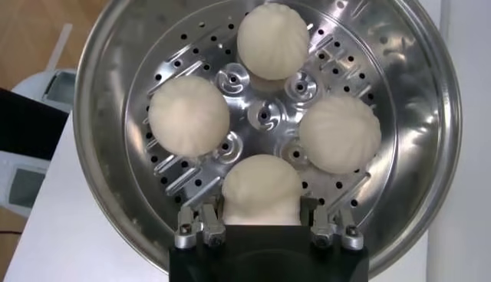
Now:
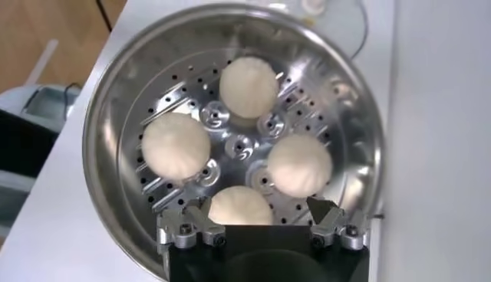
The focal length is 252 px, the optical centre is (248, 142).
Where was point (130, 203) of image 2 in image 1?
[140, 185]
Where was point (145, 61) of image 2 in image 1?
[146, 16]
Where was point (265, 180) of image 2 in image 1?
[297, 154]
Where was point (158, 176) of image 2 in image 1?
[170, 153]
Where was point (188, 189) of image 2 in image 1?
[206, 168]
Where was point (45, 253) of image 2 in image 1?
[66, 238]
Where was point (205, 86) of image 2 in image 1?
[220, 46]
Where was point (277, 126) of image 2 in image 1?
[309, 88]
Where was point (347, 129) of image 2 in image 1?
[396, 89]
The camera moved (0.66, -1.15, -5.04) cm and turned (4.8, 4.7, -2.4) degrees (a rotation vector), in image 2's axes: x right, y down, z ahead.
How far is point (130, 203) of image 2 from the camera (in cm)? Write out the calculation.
Same point in image 1: (140, 185)
Lens distortion: small
Corrected for the turn = (140, 185) rotated by (-4.8, -4.7, 2.4) degrees = (110, 204)
Shift in x = 110 − 130 = -20 px
Pixels from centre = 110 − 248 = -138 px
Depth = (focal length × move right − pixels from centre × move ahead) / shift = (252 × 0.66 − (-138) × (-5.04)) / (-20) = (166.32 − 695.52) / (-20) = -529.2 / (-20) = 26.5 cm
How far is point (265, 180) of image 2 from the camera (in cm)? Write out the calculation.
Same point in image 1: (297, 154)
Lens distortion: small
Corrected for the turn = (297, 154) rotated by (-4.8, -4.7, 2.4) degrees = (275, 177)
Shift in x = 275 − 265 = 10 px
Pixels from centre = 275 − 248 = 27 px
Depth = (focal length × move right − pixels from centre × move ahead) / shift = (252 × 0.66 − 27 × (-5.04)) / 10 = (166.32 − (-136.08)) / 10 = 302.4 / 10 = 30.2 cm
